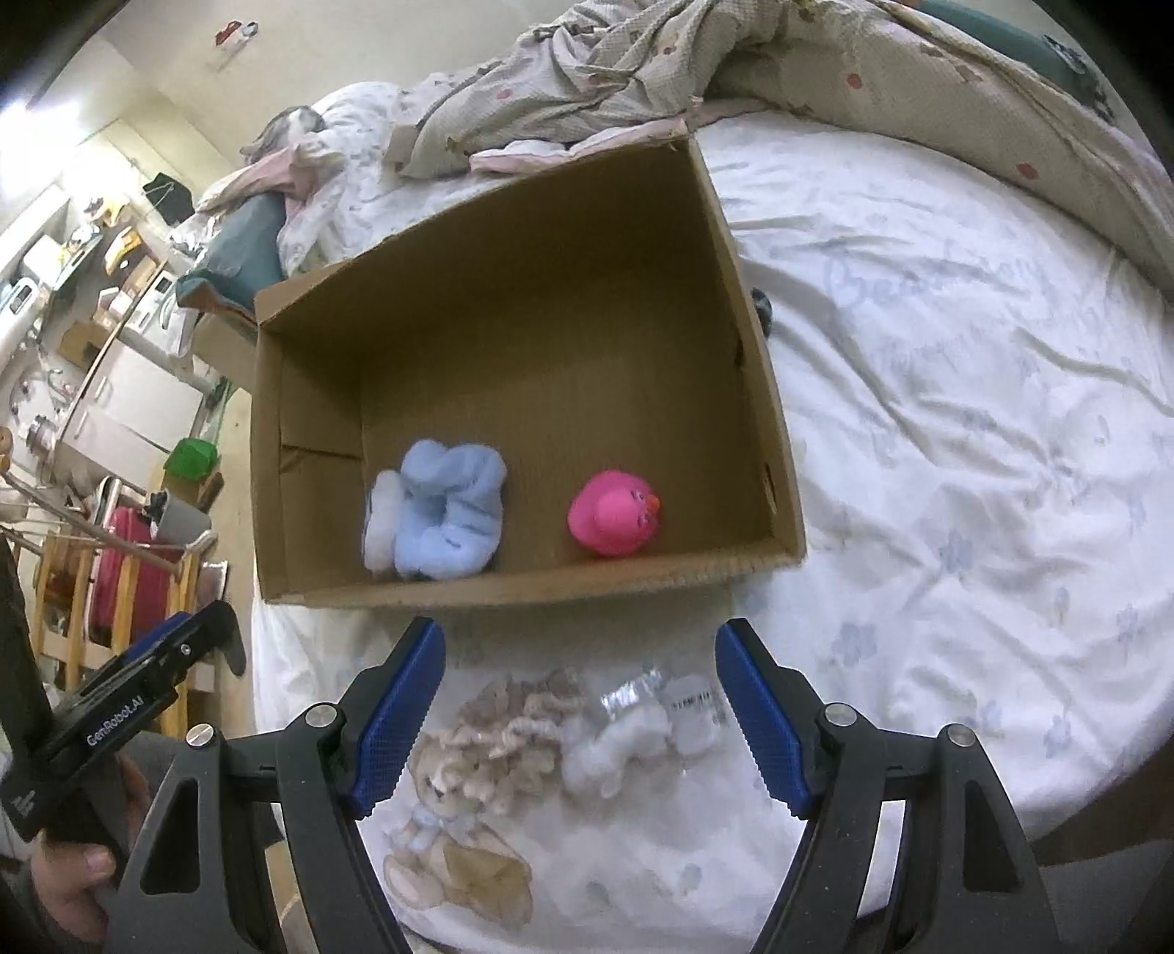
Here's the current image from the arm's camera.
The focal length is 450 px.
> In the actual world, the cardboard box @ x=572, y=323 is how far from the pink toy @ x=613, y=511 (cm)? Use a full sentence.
A string stretched from the cardboard box @ x=572, y=323 to the pink toy @ x=613, y=511 would measure 13.0 cm.
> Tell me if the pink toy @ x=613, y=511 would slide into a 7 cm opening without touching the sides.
Yes.
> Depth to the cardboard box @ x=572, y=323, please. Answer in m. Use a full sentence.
Along the camera's viewing axis, the cardboard box @ x=572, y=323 is 0.268 m out.
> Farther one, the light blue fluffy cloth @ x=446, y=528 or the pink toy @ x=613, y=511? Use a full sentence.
Comparing the light blue fluffy cloth @ x=446, y=528 with the pink toy @ x=613, y=511, the object at greater depth is the light blue fluffy cloth.
